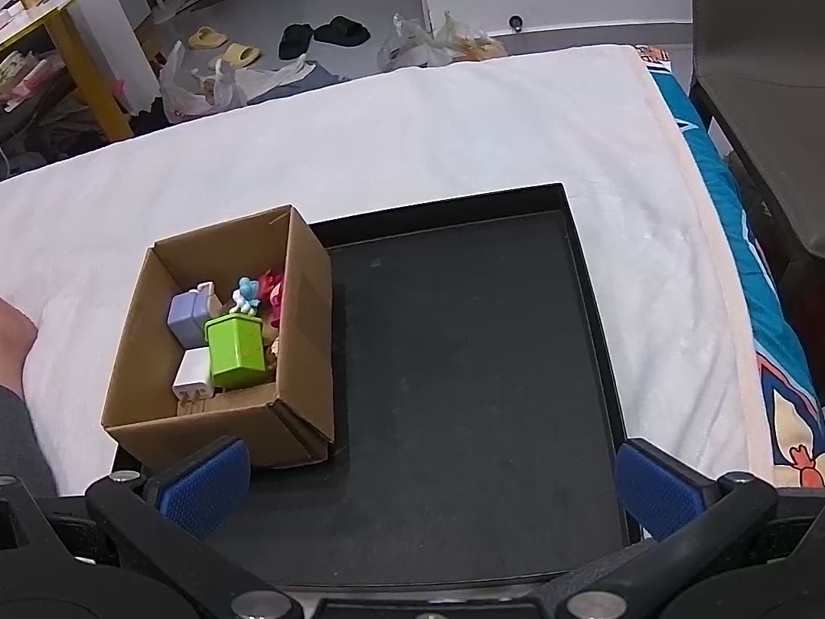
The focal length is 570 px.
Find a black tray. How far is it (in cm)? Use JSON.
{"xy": [475, 401], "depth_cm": 43.5}
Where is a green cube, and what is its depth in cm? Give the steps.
Pixel: (233, 335)
Edges: (230, 313), (243, 387)
Size in the image = sqrt((243 - 230)^2 + (387 - 313)^2) = 75 px
True size ≈ 6.2 cm
Distance from the camera = focal length * true size / size in the image = 570 * 6.2 / 75 = 47.1 cm
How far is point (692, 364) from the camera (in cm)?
40.5
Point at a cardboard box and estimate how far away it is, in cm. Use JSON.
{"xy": [284, 419], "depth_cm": 36.0}
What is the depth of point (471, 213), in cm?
53.7
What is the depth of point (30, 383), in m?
0.552
